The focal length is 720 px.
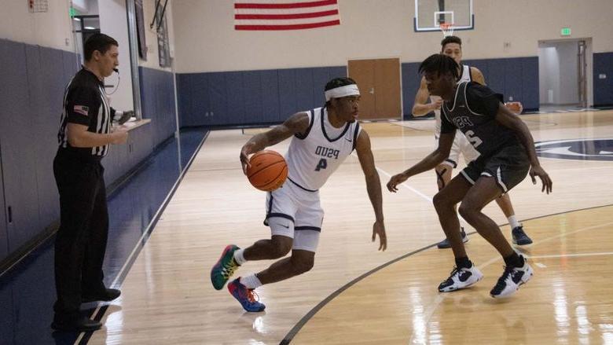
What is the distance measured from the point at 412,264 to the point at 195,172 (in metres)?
7.99

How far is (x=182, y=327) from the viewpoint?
4.49 m

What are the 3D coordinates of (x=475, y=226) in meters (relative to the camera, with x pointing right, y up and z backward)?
(1.10, -0.35, -4.69)

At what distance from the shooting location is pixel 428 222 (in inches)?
300

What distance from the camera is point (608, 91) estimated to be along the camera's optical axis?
28734mm

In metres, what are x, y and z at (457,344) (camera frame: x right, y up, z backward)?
(0.82, -0.93, -3.92)

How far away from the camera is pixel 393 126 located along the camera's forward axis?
931 inches

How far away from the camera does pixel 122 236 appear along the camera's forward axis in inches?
299

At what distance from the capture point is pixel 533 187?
9.71 meters

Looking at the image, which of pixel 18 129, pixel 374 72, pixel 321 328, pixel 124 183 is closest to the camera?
pixel 321 328

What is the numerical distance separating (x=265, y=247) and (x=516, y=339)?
1585 millimetres

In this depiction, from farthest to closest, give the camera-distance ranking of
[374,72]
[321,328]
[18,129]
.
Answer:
[374,72] > [18,129] > [321,328]

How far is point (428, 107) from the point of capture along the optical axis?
6402mm

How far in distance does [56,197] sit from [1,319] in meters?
3.53

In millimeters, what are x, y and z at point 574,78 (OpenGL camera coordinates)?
(12058, 4214, -32625)

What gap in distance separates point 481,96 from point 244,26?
17946mm

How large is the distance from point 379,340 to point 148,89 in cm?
1440

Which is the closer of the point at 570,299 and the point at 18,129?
the point at 570,299

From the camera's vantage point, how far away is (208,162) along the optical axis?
49.3ft

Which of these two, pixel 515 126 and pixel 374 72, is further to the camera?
pixel 374 72

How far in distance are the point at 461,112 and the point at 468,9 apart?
903 inches

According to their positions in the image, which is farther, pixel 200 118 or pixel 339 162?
pixel 200 118

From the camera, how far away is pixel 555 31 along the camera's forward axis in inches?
1086
